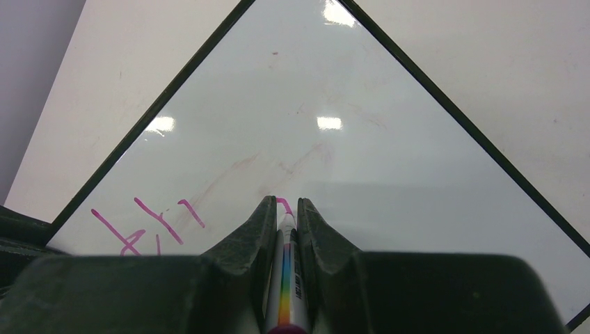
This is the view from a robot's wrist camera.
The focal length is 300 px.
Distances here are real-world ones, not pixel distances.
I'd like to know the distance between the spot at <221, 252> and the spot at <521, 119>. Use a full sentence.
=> Measured point to point, the spot at <221, 252> and the spot at <521, 119> are 30.5 cm apart.
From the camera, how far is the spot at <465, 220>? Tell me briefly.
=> The spot at <465, 220> sits 18.8 cm from the camera.
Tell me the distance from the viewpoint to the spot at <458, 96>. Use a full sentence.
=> The camera is separated from the spot at <458, 96> by 29.7 cm.
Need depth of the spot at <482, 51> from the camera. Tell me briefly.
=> The spot at <482, 51> sits 30.1 cm from the camera.
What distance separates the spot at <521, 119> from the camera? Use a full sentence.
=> Along the camera's viewing axis, the spot at <521, 119> is 27.2 cm out.
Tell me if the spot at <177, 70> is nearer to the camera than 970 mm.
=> Yes
